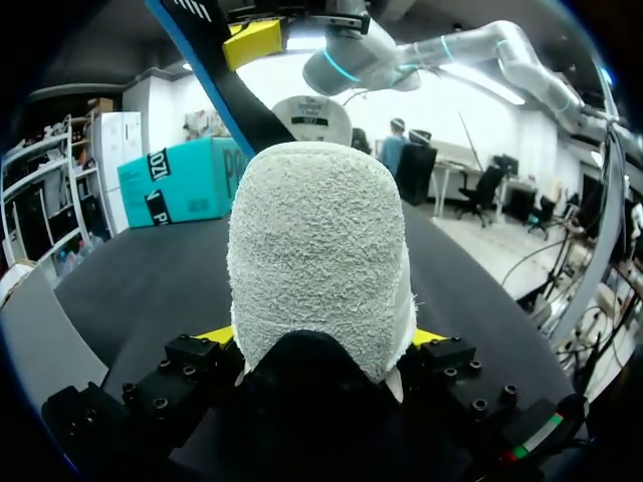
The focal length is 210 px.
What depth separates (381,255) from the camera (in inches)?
2.42

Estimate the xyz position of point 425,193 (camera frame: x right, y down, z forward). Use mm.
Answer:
(1139, -584, 2088)

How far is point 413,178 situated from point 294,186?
221.4 cm

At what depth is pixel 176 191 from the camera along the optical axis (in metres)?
0.34

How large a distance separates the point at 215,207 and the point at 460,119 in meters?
3.92

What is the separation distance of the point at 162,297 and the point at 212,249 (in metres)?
0.11

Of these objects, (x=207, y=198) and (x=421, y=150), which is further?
(x=421, y=150)

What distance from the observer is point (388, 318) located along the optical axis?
2.48 inches

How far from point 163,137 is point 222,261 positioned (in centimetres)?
369.9

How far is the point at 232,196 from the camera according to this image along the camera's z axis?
42.3 cm

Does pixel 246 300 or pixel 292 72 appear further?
pixel 292 72

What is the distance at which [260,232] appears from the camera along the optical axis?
0.199 ft

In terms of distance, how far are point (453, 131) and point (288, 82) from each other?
270.7cm

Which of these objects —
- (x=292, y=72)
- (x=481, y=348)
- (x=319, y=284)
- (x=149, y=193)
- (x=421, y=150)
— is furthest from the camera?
(x=292, y=72)

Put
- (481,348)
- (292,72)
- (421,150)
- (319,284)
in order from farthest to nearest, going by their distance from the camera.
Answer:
1. (292,72)
2. (421,150)
3. (481,348)
4. (319,284)

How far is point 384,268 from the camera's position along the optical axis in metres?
0.06

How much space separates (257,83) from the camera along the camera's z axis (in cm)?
236.4

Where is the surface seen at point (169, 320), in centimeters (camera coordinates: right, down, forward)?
(-13.4, 6.6, 14.3)

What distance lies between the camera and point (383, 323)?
0.06 meters

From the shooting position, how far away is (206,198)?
1.150ft

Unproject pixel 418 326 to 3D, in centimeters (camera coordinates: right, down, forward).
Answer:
(7.6, 6.3, 14.6)

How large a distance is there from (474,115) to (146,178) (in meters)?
4.27

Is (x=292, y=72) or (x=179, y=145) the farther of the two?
(x=292, y=72)
